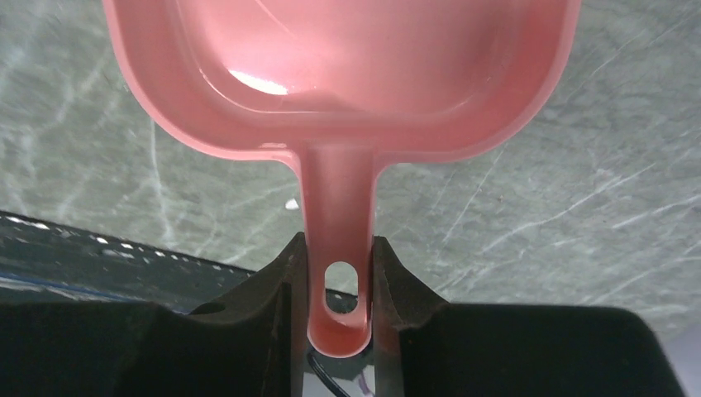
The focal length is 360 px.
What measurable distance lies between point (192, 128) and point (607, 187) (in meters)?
0.266

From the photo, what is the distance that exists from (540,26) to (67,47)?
0.706ft

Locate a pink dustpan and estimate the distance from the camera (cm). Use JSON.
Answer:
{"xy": [347, 74], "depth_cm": 14.4}

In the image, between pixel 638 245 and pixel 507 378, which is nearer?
pixel 507 378

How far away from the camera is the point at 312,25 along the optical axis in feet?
0.452

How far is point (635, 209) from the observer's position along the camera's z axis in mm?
265

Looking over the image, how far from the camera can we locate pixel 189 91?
0.130 m

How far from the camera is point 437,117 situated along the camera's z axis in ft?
0.457

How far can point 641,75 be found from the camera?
7.98 inches

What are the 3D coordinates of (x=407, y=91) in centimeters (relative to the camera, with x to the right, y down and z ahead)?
(2.0, -4.2, 14.3)

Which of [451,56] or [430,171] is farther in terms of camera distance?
[430,171]

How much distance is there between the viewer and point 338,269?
0.930 ft

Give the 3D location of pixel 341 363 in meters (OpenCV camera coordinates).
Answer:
(-0.015, 0.169, 0.362)

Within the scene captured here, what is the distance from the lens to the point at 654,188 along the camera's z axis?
0.831 ft

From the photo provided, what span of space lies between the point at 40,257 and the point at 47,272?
0.016 metres

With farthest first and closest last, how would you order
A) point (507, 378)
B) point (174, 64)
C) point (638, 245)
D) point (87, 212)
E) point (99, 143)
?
point (638, 245)
point (87, 212)
point (99, 143)
point (174, 64)
point (507, 378)

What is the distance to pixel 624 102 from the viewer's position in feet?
0.696

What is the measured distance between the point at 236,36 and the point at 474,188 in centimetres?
17.4
